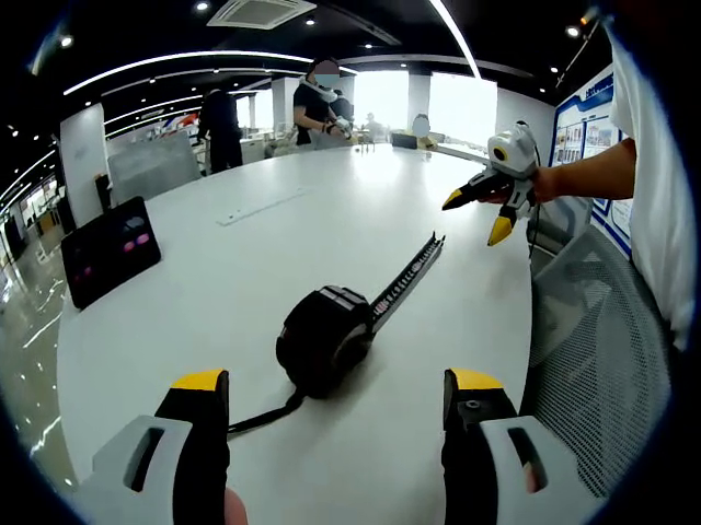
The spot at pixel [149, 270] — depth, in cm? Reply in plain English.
Looking through the camera, the spot at pixel [149, 270] is about 31.3 cm away.
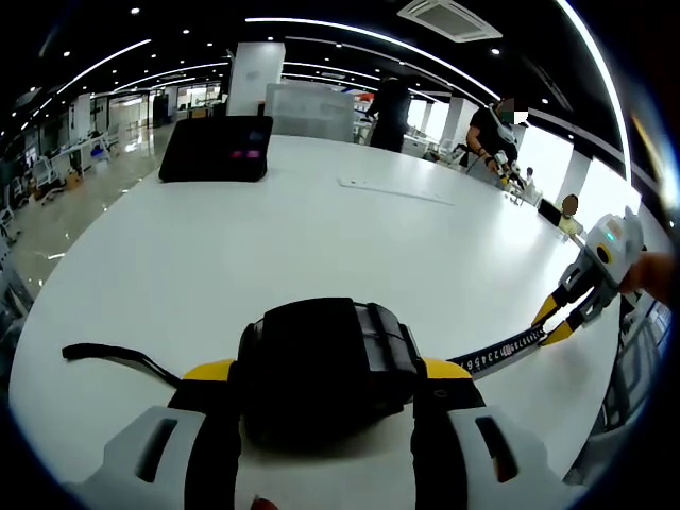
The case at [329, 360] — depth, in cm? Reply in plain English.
Looking through the camera, the case at [329, 360] is about 6.9 cm away.
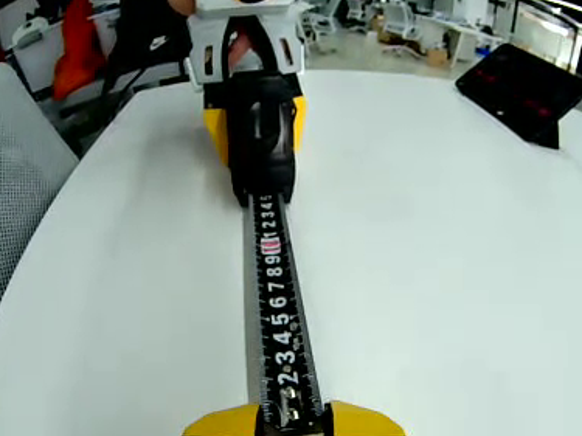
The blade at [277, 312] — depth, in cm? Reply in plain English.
Looking through the camera, the blade at [277, 312] is about 14.9 cm away.
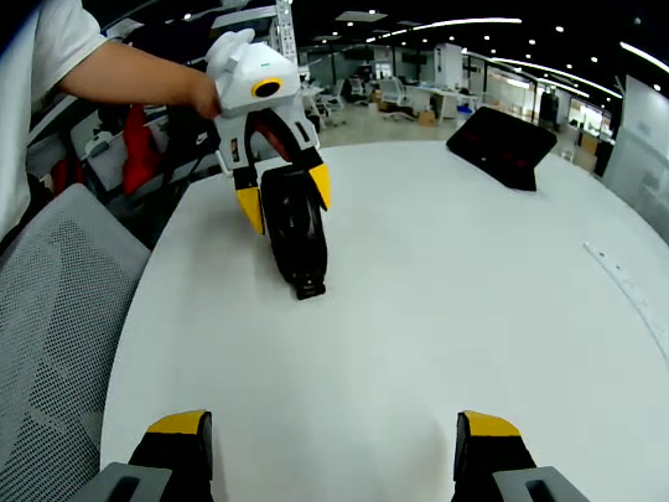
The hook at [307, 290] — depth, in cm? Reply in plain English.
Looking through the camera, the hook at [307, 290] is about 21.0 cm away.
